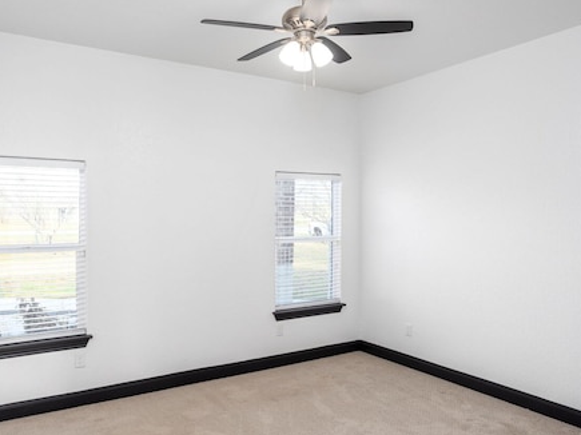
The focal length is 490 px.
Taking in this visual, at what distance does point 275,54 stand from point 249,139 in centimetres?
88

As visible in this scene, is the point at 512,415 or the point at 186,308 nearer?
the point at 512,415

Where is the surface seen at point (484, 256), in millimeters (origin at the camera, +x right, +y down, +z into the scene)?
(1563, 318, 3994)

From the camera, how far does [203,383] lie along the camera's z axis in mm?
4159

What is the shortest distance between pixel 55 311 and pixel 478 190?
3420 mm

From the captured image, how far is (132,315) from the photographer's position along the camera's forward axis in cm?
393

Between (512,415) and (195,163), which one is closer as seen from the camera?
(512,415)

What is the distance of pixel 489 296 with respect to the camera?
12.9 feet

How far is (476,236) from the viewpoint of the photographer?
4.05m

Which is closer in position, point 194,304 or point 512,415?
point 512,415

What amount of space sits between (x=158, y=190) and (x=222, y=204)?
59 centimetres

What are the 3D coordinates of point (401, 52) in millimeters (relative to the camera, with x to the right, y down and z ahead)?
(861, -1283, 3841)

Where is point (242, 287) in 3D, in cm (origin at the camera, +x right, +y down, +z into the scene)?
(-43, 63, 447)

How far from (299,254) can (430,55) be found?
215 centimetres

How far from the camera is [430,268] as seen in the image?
4446mm

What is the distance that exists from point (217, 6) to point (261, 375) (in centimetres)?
302

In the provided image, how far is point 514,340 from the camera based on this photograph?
12.3 ft

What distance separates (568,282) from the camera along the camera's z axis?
3.41m

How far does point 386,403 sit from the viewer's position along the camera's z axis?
147 inches

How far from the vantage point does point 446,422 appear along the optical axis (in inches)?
133

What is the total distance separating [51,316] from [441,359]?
10.5 feet

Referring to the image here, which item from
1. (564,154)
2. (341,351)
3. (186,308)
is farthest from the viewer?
(341,351)

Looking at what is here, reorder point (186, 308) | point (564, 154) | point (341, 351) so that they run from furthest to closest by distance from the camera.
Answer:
point (341, 351)
point (186, 308)
point (564, 154)
